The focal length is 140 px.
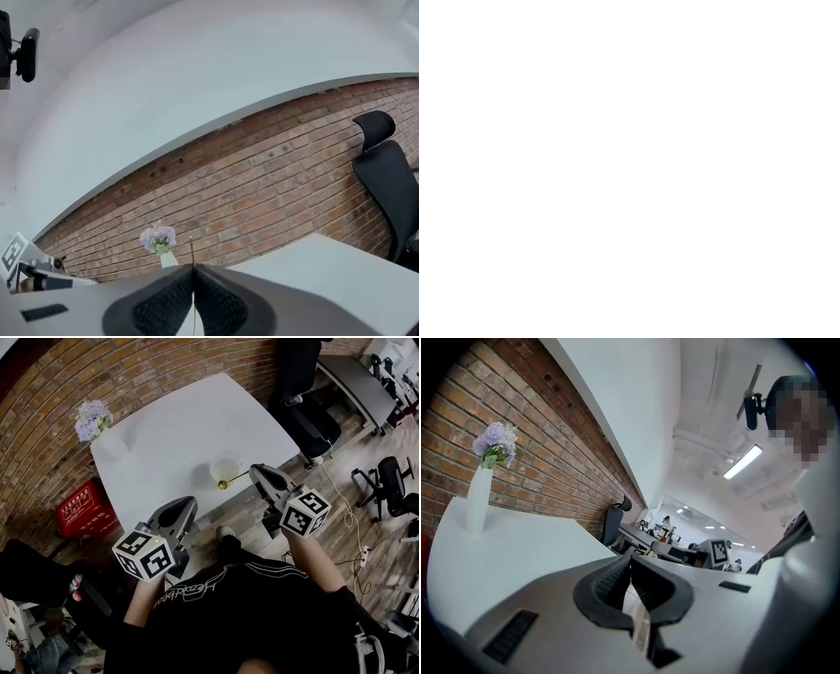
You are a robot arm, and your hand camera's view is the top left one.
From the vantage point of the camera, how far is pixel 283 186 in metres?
0.693

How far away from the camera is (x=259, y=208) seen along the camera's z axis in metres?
0.683

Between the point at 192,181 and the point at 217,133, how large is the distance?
29.9 cm

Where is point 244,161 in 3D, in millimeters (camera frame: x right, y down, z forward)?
(185, -34, 754)

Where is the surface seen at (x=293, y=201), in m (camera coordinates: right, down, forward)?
(0.432, 0.156, 0.667)

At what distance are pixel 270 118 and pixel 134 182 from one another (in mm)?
901

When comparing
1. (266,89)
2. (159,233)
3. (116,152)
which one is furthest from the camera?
(116,152)

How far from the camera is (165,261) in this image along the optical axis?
0.472 meters

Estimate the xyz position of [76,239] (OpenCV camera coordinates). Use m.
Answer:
(-1.161, 0.577, 0.823)

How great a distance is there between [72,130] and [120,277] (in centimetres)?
123.8

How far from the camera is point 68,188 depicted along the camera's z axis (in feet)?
2.533

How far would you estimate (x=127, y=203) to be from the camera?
80.9cm

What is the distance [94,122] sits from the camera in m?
0.839

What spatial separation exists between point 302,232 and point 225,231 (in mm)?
403

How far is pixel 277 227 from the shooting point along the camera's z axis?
2.125ft

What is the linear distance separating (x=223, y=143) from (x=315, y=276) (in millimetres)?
716

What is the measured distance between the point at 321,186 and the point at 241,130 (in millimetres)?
517

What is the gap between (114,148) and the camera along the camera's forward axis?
0.746m

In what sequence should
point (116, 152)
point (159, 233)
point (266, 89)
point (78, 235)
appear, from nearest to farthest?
point (159, 233) < point (266, 89) < point (116, 152) < point (78, 235)

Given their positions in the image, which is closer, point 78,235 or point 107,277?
point 107,277

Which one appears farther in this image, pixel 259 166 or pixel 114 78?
pixel 114 78

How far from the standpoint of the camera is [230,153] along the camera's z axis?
0.776 m

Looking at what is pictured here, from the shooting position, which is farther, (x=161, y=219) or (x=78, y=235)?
(x=78, y=235)
